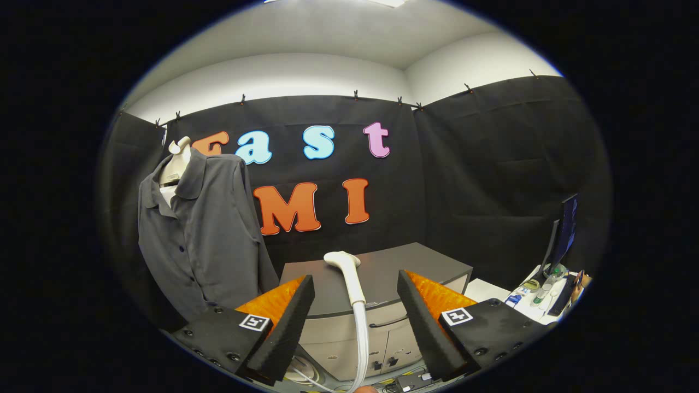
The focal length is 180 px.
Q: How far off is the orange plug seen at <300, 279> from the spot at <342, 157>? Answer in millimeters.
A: not in frame
Q: Quick one: depth of the spot at <309, 132>? Answer in millimeters.
A: around 1086 mm
